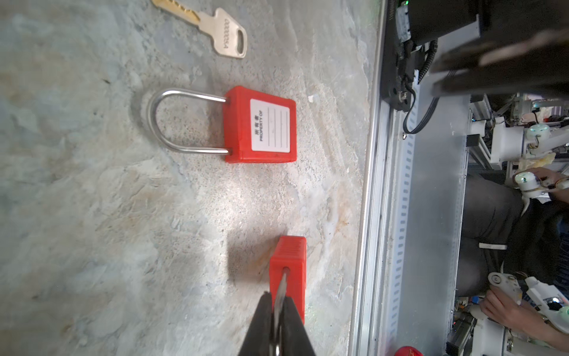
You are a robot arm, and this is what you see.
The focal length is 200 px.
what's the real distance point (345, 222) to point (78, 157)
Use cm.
21.4 cm

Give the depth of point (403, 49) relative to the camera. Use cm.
24.6 cm

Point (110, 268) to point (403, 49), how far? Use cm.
34.4 cm

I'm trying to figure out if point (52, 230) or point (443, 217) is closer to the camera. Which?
Point (52, 230)

